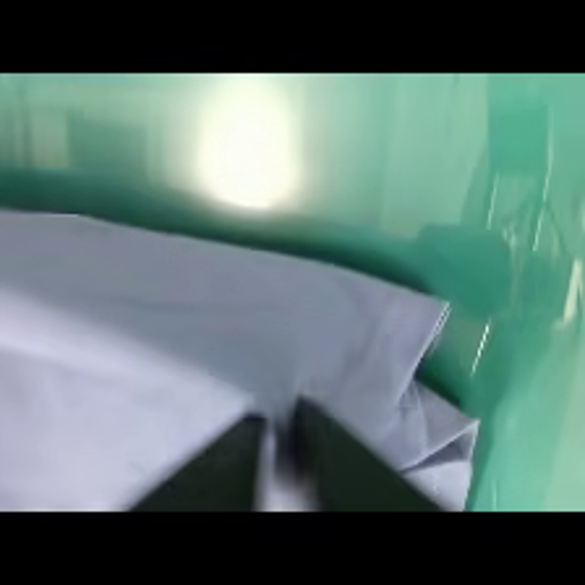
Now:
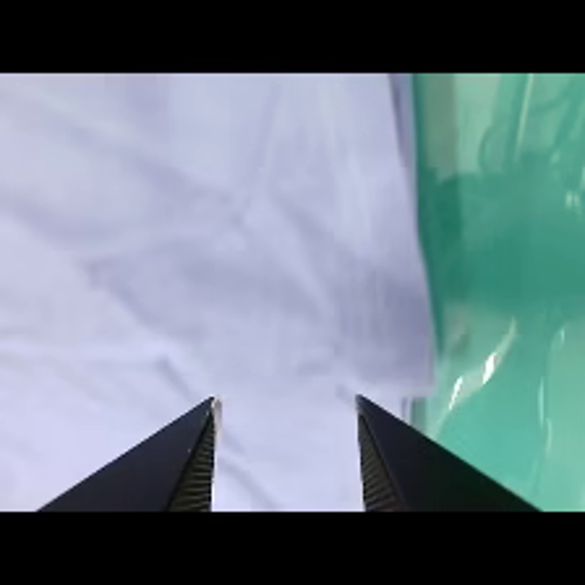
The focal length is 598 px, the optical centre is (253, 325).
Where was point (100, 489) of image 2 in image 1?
on the gripper
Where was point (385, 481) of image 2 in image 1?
on the gripper
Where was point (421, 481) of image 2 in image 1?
on the gripper
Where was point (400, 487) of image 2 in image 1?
on the gripper
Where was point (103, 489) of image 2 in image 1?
on the gripper
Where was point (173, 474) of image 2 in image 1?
on the gripper
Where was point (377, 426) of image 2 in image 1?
on the gripper
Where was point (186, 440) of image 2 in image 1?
on the gripper
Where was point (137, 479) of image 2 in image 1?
on the gripper
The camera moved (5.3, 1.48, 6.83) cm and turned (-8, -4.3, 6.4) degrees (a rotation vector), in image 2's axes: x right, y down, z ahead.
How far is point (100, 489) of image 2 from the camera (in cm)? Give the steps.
In image 1: it moves with the camera, so can't triangulate
Estimated depth: about 11.2 cm
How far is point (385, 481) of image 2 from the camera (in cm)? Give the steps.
In image 1: it moves with the camera, so can't triangulate
Estimated depth: about 13.3 cm
